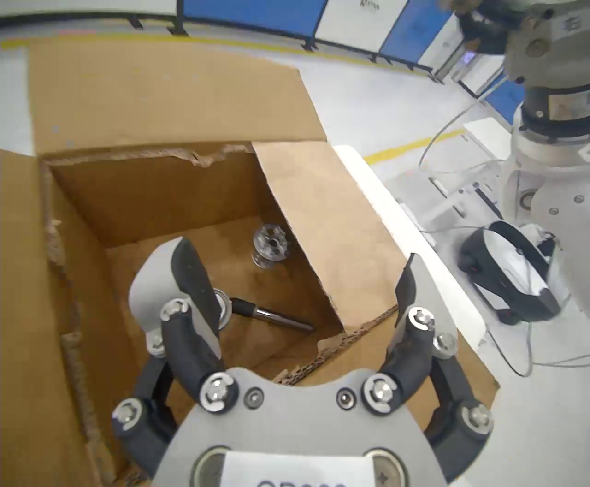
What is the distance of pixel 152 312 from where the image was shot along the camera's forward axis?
0.276 feet

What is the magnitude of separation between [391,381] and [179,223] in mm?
330

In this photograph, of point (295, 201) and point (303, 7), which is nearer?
point (295, 201)

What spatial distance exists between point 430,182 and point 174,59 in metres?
2.38

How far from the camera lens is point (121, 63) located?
197 mm

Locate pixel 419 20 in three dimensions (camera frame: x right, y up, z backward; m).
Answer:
(1.779, 3.362, -3.022)

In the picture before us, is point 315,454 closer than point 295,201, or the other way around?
point 315,454

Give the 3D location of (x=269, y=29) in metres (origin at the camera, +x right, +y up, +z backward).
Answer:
(-0.320, 2.111, -2.058)

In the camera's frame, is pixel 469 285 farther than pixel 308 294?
Yes

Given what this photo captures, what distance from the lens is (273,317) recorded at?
0.31 metres

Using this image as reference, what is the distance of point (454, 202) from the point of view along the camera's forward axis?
134.1cm

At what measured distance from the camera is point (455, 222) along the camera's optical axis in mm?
1893

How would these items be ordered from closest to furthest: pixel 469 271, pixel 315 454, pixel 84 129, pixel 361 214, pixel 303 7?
pixel 315 454, pixel 84 129, pixel 361 214, pixel 469 271, pixel 303 7

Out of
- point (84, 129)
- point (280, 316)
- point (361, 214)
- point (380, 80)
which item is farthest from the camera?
point (380, 80)

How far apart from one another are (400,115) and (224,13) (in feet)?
6.99

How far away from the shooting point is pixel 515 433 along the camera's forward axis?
1122 mm

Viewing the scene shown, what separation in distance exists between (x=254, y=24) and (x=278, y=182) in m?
2.63

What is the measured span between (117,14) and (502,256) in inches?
120.95

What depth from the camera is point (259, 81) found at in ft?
0.91

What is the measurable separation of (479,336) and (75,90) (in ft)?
2.51

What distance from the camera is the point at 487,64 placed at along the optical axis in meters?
4.94

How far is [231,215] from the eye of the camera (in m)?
0.36

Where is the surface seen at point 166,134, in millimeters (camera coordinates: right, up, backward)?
(-130, 105, -206)
